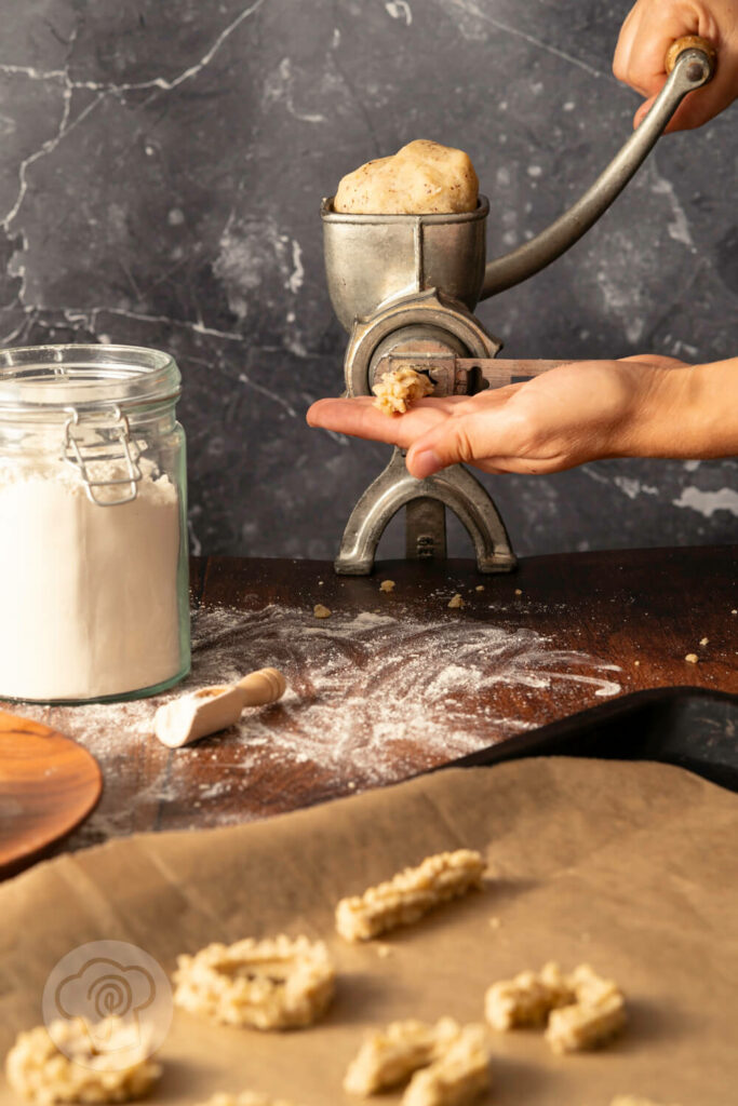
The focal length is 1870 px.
- Of the metal cookie press and the metal jar clasp, which has the smaller depth?
- The metal jar clasp, it seems.
- Of the wooden scoop and the dough ball, which has the smaller depth?
- The wooden scoop, it seems.
- Of pixel (149, 0) and pixel (627, 375), which has the smaller depth?
- Pixel (627, 375), it seems.
- Of pixel (468, 98) and pixel (593, 650), which has the smaller depth?
- Pixel (593, 650), it seems.
